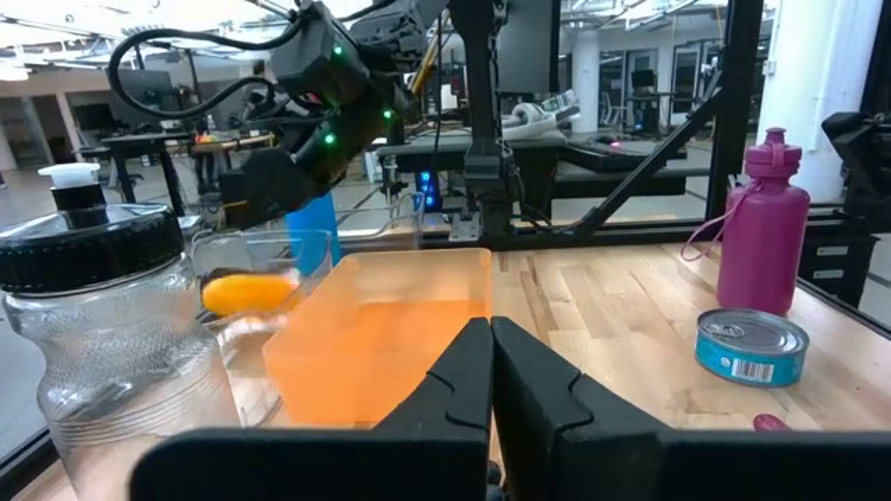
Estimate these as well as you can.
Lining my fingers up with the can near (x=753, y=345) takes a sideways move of 24.8 centimeters right.
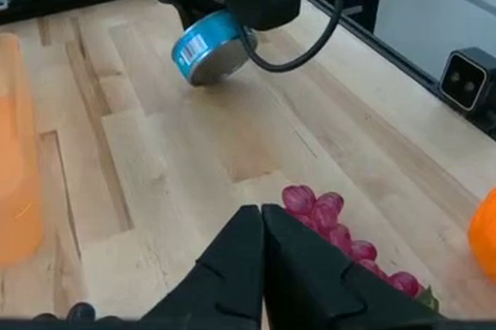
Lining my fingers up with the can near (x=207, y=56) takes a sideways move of 2.3 centimeters left.
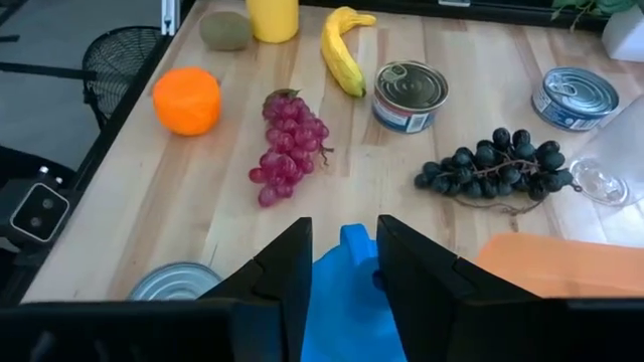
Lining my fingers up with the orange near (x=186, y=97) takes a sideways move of 15.1 centimeters left.
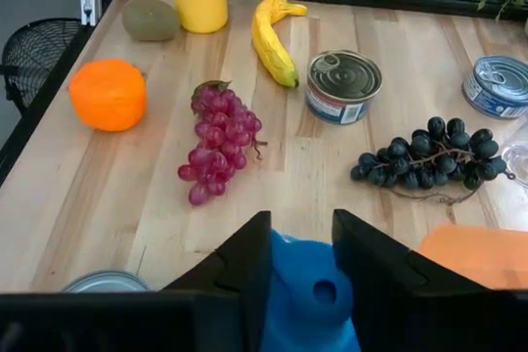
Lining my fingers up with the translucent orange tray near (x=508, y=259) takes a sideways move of 19.7 centimeters right.
